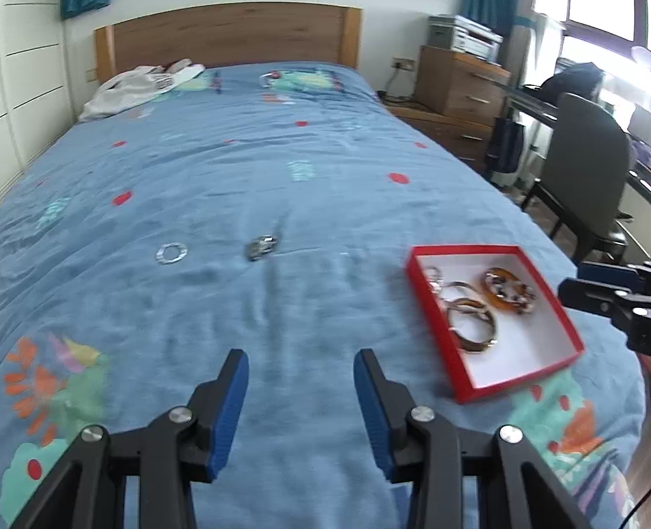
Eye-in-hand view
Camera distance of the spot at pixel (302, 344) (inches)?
11.9 inches.
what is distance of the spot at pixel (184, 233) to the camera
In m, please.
0.403 metres.
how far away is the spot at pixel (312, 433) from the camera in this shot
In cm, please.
23.8 centimetres.
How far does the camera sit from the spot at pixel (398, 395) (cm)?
8.6 centimetres.
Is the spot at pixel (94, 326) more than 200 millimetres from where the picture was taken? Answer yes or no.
Yes.
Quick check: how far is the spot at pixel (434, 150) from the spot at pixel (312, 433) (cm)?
84.6 centimetres.
